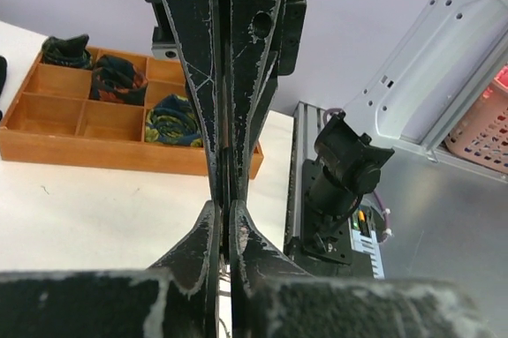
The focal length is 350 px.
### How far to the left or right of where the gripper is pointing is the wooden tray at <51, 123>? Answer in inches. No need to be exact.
Best guess: 10 inches left.

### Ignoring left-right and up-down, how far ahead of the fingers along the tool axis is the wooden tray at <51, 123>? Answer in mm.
285 millimetres along the approach axis.

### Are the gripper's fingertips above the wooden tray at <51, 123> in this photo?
No.

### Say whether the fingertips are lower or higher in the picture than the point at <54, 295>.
In the picture, the fingertips appear higher than the point at <54, 295>.

